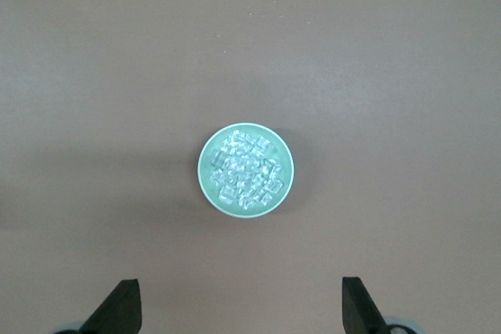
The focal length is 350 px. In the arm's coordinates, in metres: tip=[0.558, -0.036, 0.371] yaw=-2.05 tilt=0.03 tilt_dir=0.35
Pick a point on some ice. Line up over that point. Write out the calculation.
Ice: at (246, 169)
Spot straight below the gripper: (260, 175)
Offset right in the picture: about -0.020 m
Offset up in the picture: about 0.009 m
Picture right, in the arm's axes = (cos(yaw), sin(yaw)) = (cos(-2.05), sin(-2.05)) = (-0.461, -0.887)
Picture up, in the arm's axes = (-sin(yaw), cos(yaw)) = (0.887, -0.461)
Move = offset right * picture right + offset up * picture up = -0.020 * (-0.461, -0.887) + 0.009 * (0.887, -0.461) = (0.017, 0.014) m
Goal = tip + move = (0.558, -0.036) + (0.017, 0.014) = (0.575, -0.022) m
Distance to move = sqrt(0.017^2 + 0.014^2) = 0.022 m
Lined up already (within 0.02 m)? 0.022 >= 0.02, so no
